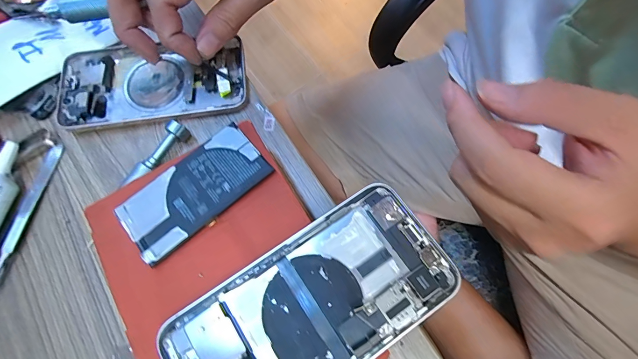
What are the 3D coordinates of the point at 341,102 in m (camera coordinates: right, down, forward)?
(0.030, -0.102, 0.455)

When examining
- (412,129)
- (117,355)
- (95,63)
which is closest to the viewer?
(117,355)

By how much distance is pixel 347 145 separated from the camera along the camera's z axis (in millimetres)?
445

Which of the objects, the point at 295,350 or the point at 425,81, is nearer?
the point at 295,350

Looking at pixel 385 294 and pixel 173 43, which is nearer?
pixel 385 294

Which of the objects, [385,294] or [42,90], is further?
[42,90]

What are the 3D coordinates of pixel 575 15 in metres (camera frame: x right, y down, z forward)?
(0.170, -0.109, 0.227)

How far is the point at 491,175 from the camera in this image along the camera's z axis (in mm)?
161

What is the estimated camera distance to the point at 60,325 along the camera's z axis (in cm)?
22.5

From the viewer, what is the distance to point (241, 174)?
20.3 centimetres

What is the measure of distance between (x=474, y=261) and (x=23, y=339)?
19.16 inches

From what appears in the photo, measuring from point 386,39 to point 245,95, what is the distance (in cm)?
30.3

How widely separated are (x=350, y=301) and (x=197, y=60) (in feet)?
0.66

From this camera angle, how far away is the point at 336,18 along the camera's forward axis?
1.15 m

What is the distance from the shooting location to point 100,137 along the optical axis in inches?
10.50

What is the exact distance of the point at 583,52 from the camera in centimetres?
23.6

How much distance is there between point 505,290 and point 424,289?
36.4 centimetres

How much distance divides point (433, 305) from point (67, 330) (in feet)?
0.76

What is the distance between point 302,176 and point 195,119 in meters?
0.10

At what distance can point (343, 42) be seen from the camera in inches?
47.86

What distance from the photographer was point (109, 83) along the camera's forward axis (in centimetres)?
27.5

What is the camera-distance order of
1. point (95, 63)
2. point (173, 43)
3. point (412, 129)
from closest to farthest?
point (173, 43) < point (95, 63) < point (412, 129)

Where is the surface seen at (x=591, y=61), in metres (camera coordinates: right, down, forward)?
(0.187, -0.081, 0.235)
